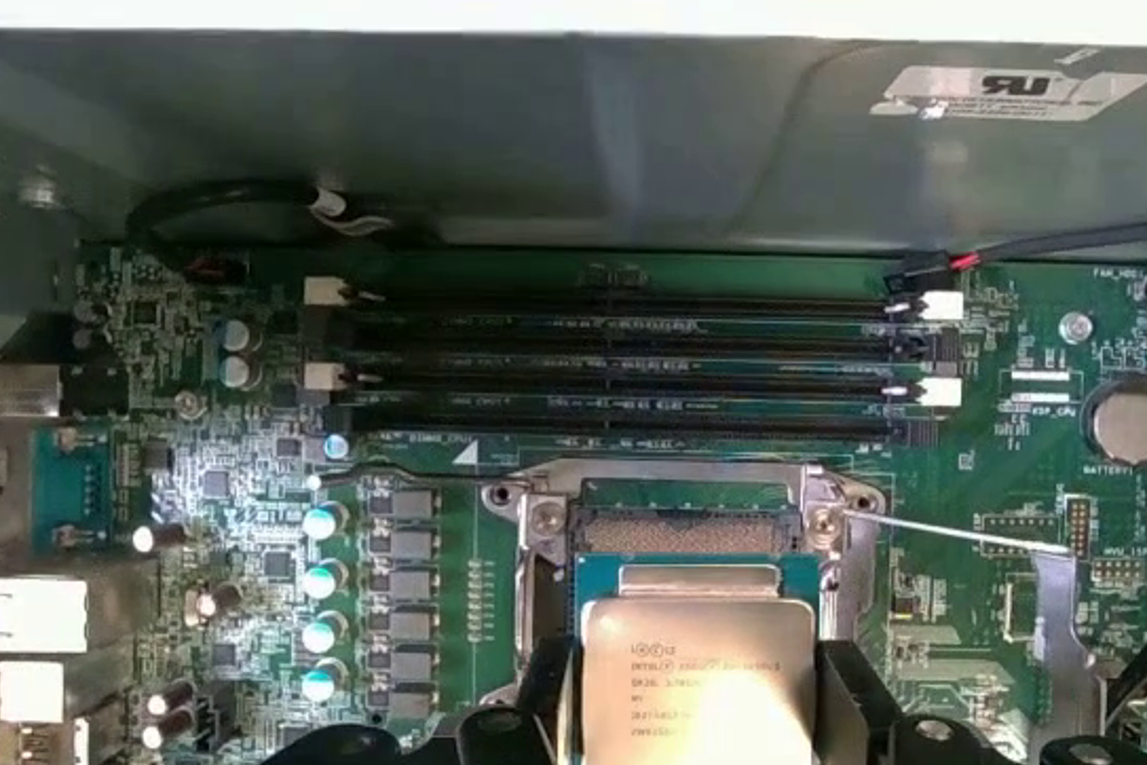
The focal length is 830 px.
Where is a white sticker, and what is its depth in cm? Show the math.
Location: (1000, 94)
Endpoints: (886, 92), (1127, 96)
Size in the image = √((1127 − 886)² + (96 − 92)²) = 241 px
Actual size ≈ 3.1 cm
Depth = focal length × actual size / size in the image = 830 × 3.1 / 241 = 10.7 cm
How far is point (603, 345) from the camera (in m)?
0.216
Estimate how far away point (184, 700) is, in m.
0.219
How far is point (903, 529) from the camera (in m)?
0.218
